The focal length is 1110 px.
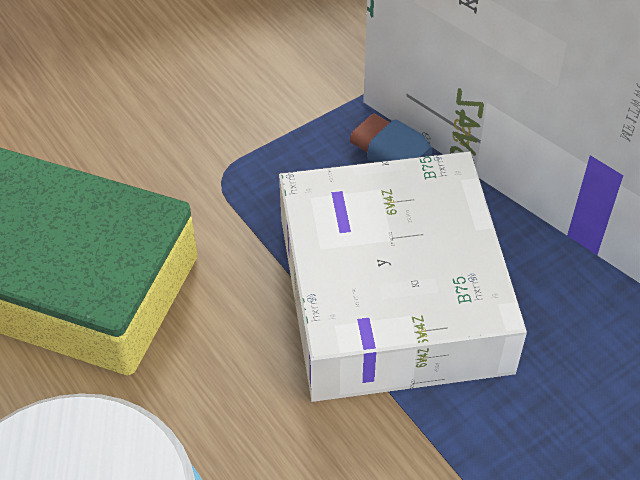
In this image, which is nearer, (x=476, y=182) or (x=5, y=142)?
(x=476, y=182)

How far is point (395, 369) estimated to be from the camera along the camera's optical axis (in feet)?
1.173

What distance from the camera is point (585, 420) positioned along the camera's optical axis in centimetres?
36.2

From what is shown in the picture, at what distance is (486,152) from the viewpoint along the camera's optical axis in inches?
16.22

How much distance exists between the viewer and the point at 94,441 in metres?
0.247

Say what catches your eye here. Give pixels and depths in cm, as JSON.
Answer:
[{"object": "plug", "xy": [389, 140], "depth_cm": 42.2}]

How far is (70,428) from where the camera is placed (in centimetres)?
24.9

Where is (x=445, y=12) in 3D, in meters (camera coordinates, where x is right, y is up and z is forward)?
(0.043, 0.078, 0.381)

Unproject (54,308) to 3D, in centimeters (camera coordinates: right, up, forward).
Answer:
(-8.5, -2.2, 35.4)

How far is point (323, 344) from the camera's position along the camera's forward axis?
348 millimetres

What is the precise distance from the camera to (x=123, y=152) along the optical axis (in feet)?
1.429

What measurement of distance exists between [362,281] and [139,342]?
7.7cm

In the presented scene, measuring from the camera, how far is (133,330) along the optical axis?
360 millimetres

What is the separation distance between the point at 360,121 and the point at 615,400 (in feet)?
0.496

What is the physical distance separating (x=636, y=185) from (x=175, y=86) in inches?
7.64

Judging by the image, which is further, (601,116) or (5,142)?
(5,142)

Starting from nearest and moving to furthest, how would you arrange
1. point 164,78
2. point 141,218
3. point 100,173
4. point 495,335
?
1. point 495,335
2. point 141,218
3. point 100,173
4. point 164,78

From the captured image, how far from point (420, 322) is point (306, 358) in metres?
0.040
